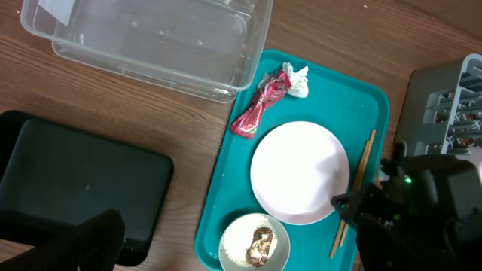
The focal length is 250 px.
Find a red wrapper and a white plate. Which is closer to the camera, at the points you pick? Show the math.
Red wrapper: pixel (269, 94), depth ≈ 42.1 cm
White plate: pixel (300, 166), depth ≈ 46.4 cm
Comparison: 42.1 < 46.4
Closer to the camera: red wrapper
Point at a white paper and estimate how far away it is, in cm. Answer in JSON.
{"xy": [62, 12], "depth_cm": 38.7}
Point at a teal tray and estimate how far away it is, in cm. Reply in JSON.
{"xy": [345, 105], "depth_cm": 48.9}
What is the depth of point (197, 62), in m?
0.448
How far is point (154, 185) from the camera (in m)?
0.425
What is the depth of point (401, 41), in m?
0.519
